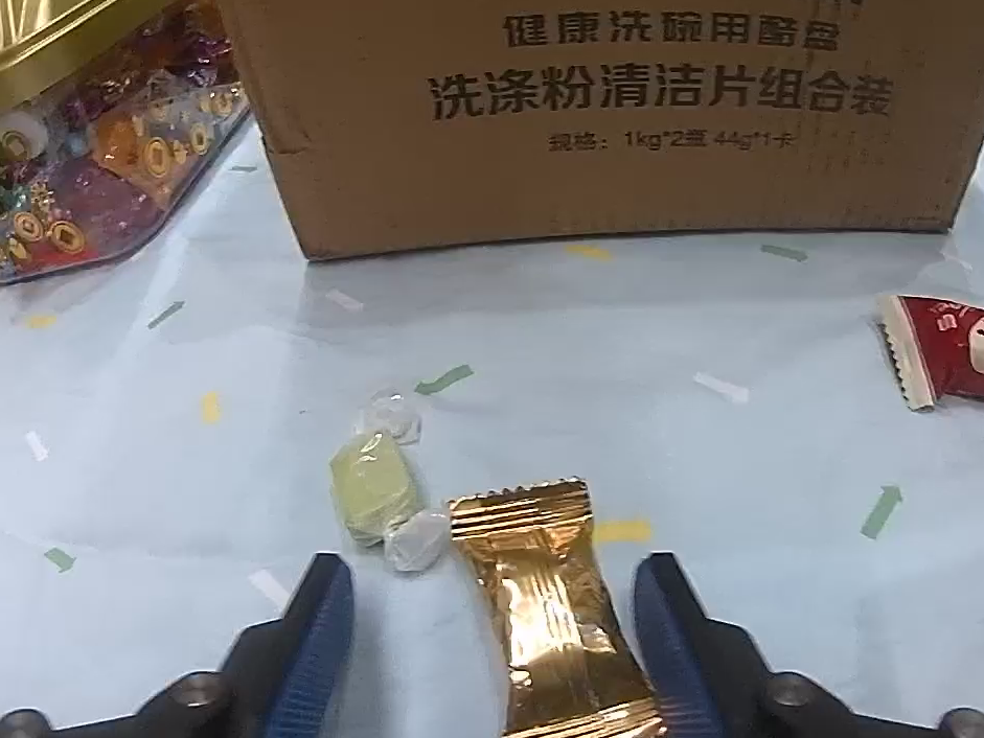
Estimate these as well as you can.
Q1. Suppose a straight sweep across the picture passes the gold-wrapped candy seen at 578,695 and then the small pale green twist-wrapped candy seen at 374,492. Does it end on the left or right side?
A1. Left

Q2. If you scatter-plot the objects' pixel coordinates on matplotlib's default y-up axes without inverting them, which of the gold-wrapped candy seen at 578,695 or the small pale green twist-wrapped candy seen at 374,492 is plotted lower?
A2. The small pale green twist-wrapped candy

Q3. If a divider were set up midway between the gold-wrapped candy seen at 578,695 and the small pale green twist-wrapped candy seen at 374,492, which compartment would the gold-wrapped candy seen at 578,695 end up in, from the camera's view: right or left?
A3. Right

